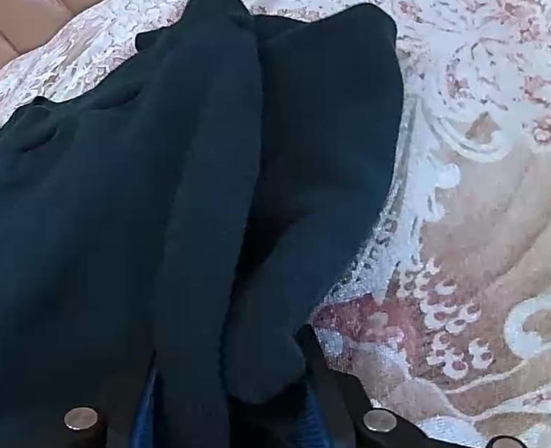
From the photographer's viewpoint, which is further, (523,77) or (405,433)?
(523,77)

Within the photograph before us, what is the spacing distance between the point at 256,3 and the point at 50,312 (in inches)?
8.31

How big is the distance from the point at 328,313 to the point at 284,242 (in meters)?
0.038

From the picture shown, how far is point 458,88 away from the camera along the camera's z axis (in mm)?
162

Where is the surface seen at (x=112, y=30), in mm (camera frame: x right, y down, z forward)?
(-134, -164, 326)

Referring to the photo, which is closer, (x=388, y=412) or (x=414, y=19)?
(x=388, y=412)

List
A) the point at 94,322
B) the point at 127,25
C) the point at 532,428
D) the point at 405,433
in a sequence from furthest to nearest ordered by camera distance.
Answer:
the point at 127,25
the point at 94,322
the point at 532,428
the point at 405,433

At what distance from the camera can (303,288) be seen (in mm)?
113

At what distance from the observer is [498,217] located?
133 millimetres

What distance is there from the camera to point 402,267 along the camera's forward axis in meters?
0.140

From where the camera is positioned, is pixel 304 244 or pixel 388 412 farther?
pixel 304 244

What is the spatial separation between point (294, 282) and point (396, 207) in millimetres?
58

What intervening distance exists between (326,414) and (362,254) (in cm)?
7.4

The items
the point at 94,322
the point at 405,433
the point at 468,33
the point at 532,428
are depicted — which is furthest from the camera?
the point at 468,33

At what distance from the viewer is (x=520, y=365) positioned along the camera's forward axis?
4.26 inches

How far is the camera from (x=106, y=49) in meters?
0.313

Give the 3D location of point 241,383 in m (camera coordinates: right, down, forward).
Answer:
(-0.007, 0.038, 0.098)

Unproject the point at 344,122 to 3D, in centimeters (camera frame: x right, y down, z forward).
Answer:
(2.4, -3.4, 14.5)

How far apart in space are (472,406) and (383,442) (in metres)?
0.054

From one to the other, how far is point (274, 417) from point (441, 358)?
5.4cm

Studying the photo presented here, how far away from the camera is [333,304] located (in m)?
0.145

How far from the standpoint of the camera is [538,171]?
132mm

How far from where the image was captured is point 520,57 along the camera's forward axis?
154 millimetres
